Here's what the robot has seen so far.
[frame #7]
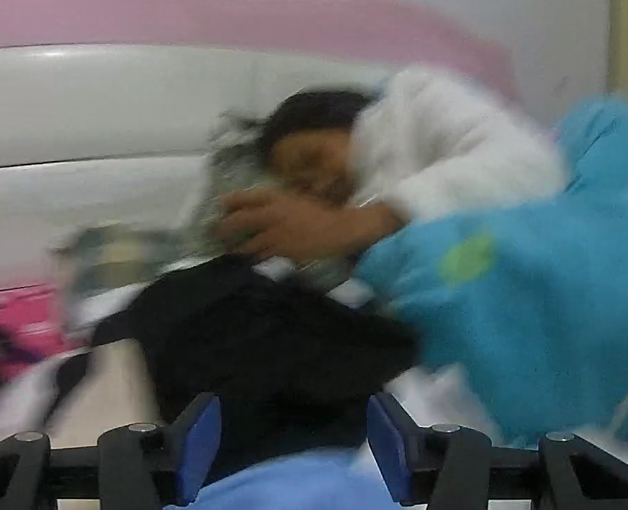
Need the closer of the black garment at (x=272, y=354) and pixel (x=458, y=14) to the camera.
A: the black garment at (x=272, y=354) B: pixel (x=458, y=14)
A
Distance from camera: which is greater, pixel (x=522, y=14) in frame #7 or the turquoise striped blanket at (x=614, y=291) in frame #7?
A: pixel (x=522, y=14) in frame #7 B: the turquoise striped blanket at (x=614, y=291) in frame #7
A
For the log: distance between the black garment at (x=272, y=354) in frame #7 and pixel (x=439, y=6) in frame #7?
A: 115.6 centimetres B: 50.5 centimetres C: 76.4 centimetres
A
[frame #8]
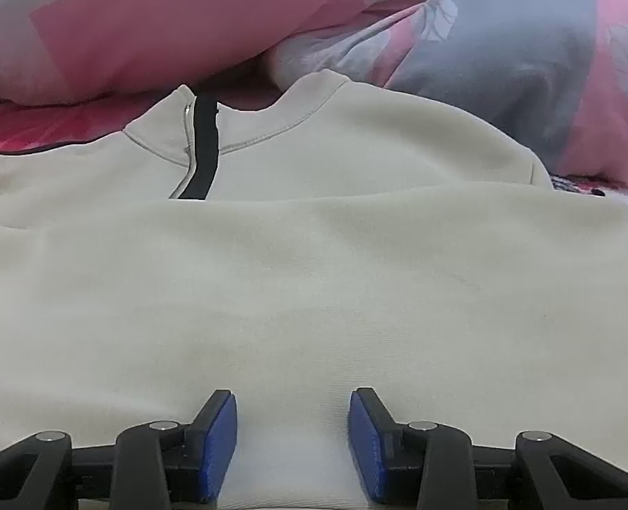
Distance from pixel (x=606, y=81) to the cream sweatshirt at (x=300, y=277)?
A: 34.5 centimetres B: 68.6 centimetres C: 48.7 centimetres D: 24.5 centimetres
D
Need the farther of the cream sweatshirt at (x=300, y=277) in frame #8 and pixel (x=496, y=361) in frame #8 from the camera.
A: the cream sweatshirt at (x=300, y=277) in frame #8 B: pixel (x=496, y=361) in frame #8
A
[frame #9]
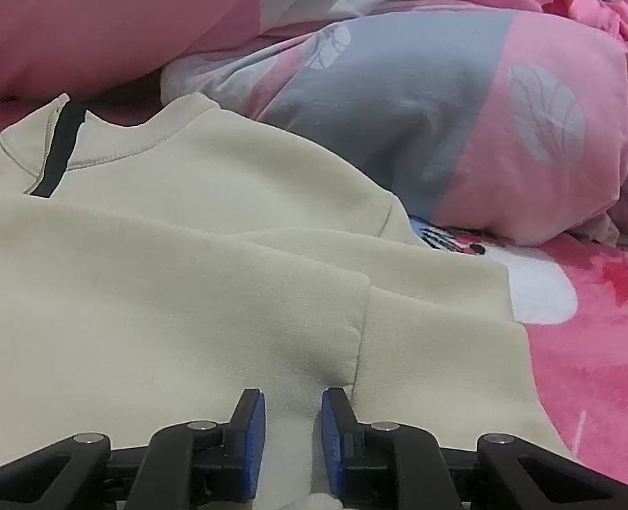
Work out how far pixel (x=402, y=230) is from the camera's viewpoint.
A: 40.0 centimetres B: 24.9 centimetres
B
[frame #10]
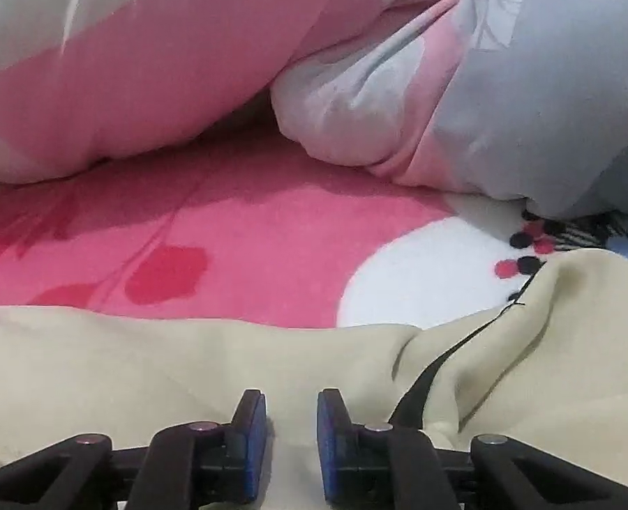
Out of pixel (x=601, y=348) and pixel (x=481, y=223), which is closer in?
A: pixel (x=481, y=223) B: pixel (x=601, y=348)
B
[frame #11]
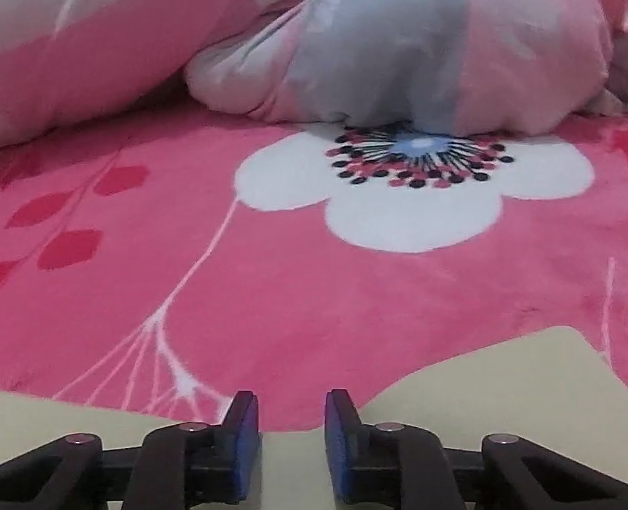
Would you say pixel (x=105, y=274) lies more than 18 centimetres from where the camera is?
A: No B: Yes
B
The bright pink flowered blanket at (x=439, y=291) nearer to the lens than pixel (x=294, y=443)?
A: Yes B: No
B
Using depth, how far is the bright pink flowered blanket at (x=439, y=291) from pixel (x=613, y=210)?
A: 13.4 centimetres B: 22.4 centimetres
A
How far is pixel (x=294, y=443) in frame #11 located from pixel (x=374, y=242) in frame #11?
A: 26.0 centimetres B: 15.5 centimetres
B
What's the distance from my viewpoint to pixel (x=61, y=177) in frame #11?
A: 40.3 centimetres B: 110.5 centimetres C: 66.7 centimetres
A
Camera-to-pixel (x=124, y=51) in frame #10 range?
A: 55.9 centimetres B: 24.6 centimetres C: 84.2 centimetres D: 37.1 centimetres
B
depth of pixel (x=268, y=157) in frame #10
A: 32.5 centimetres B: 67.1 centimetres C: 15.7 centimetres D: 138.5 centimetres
A
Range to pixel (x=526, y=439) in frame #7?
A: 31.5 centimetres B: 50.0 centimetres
A
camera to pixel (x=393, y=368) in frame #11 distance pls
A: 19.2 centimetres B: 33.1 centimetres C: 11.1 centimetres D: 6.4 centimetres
A
